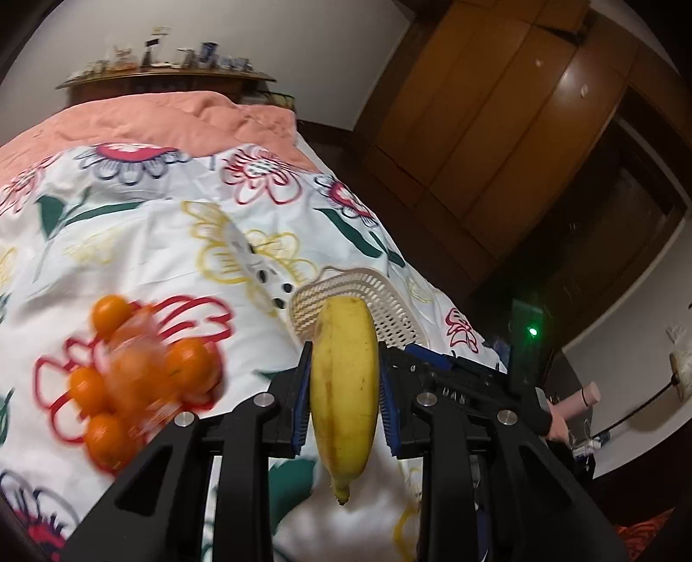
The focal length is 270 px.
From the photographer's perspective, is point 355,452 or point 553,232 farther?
point 553,232

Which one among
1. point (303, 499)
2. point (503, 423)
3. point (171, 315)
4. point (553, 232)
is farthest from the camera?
point (553, 232)

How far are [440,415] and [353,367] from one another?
0.034m

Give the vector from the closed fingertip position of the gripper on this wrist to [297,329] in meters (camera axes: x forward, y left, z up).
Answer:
(0.156, 0.050, -0.015)

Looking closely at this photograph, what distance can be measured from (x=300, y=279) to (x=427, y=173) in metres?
1.816

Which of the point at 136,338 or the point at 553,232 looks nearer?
the point at 136,338

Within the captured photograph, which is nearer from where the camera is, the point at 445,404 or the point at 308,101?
the point at 445,404

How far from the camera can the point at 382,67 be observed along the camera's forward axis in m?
2.538

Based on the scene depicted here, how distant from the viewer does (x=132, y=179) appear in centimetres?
29.6

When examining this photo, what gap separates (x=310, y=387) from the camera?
0.307 ft

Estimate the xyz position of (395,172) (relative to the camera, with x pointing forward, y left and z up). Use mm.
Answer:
(2097, -439, 946)

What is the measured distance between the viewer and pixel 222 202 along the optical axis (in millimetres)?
430

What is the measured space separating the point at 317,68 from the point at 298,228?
9.601 feet

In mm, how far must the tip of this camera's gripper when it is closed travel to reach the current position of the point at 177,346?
118

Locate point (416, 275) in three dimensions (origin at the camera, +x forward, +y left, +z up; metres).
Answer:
(0.619, -0.175, 0.020)

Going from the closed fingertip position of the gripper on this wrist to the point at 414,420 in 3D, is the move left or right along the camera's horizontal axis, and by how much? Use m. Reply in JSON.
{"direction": "right", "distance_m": 0.022}

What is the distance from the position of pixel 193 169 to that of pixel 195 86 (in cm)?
198.0

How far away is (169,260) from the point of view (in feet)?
0.750

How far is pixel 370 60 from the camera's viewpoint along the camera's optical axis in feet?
7.852

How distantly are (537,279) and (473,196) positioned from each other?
1.091 m

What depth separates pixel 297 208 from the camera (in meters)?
0.475

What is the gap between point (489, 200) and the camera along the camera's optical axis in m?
1.498

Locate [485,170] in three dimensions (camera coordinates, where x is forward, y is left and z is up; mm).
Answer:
(1470, -942, 753)

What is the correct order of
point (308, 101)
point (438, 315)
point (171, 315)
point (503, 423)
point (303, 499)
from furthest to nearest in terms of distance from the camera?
point (308, 101)
point (438, 315)
point (171, 315)
point (303, 499)
point (503, 423)

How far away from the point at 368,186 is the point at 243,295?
2.363 meters

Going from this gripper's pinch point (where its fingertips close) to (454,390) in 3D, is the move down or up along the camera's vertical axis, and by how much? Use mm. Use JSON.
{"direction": "down", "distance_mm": 51}

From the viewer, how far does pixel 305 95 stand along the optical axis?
8.147 feet
